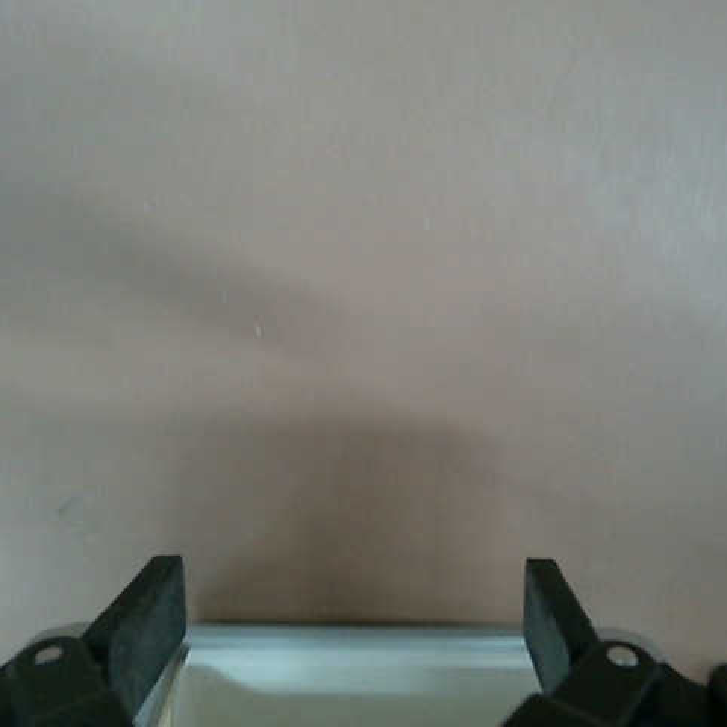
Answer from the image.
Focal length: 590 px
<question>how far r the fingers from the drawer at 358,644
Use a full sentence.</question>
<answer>The distance separating the drawer at 358,644 from the fingertips is 261 mm.</answer>
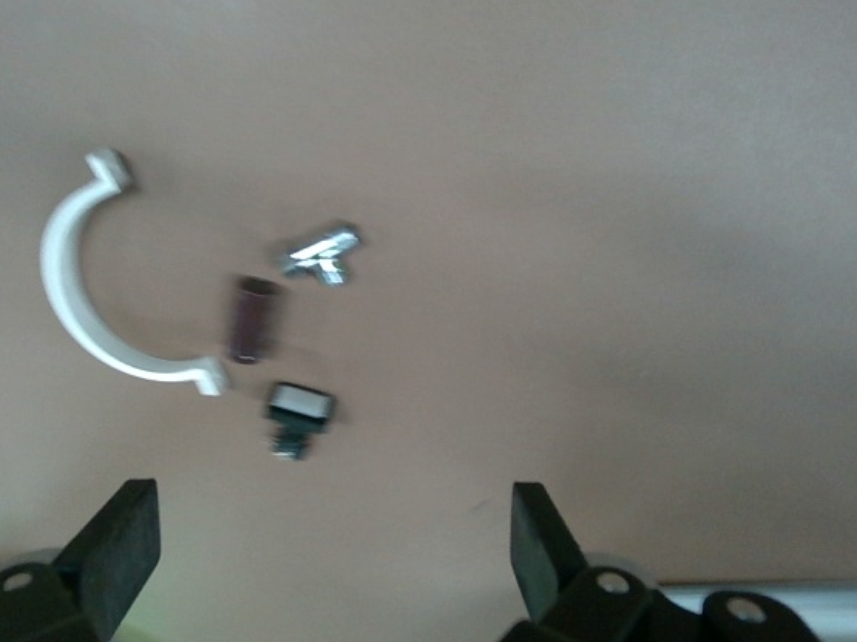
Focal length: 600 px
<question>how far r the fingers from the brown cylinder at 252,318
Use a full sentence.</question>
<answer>The distance separating the brown cylinder at 252,318 from the fingertips is 296 mm.</answer>
